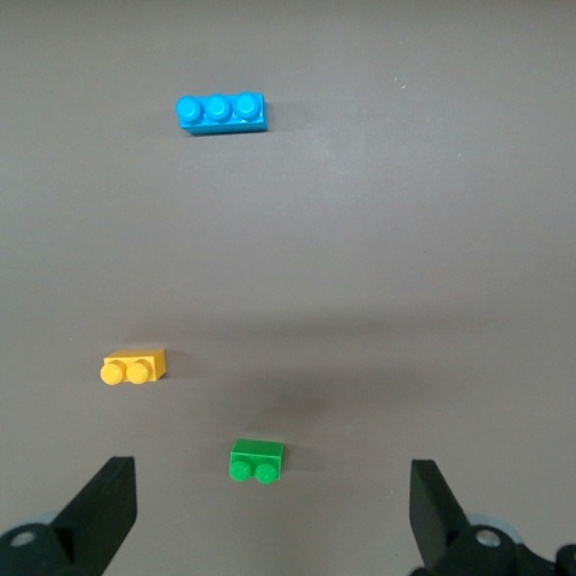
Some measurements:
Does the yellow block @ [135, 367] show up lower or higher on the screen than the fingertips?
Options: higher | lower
higher
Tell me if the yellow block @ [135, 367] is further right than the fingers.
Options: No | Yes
No
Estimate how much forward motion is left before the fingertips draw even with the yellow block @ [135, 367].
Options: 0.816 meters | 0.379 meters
0.379 meters
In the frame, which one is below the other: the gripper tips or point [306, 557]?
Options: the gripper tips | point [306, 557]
point [306, 557]
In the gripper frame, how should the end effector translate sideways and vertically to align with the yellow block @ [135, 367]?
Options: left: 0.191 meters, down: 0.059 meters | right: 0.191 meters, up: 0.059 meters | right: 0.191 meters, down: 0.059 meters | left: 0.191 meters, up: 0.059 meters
left: 0.191 meters, down: 0.059 meters
